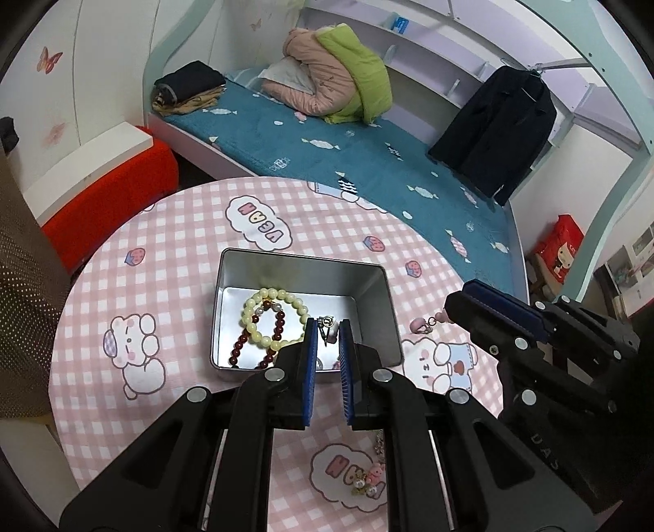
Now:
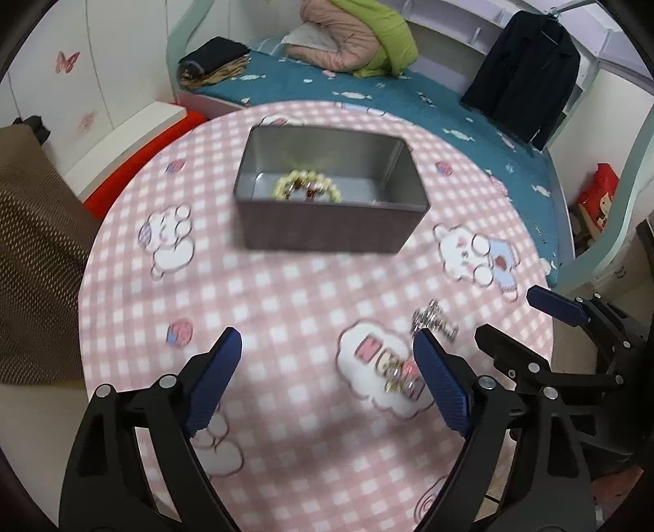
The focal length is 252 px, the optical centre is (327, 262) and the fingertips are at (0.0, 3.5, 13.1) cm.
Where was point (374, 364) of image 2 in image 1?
[342, 477]
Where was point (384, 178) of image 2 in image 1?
[356, 295]
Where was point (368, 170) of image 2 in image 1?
[340, 288]
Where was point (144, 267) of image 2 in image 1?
[116, 382]
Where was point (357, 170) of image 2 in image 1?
[330, 288]
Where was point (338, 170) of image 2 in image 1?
[309, 287]
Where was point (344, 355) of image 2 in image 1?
[316, 473]
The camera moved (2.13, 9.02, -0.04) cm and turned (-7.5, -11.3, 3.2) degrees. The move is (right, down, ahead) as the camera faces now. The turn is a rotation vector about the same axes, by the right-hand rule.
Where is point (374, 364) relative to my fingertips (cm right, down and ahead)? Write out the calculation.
In image 1: (342, 477)
Lens distortion: too large to triangulate
Depth ~ 18.3 cm
Right of the camera ~ 3.7 cm
Down from the camera ~ 7.9 cm
From the fingertips = (right, down, depth) - fingertips = (3.7, 7.9, 18.3) - (0.0, 3.5, 13.1) = (3.7, 4.4, 5.2) cm
Between the fingers? no
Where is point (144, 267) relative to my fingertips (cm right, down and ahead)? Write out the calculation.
In image 1: (116, 382)
Lens distortion: too large to triangulate
Depth ~ 19.0 cm
Right of the camera ~ -17.1 cm
Down from the camera ~ 0.4 cm
From the fingertips = (right, down, depth) - fingertips = (-17.1, 0.4, 19.0) - (0.0, 3.5, 13.1) = (-17.1, -3.1, 5.9) cm
Between the fingers? no
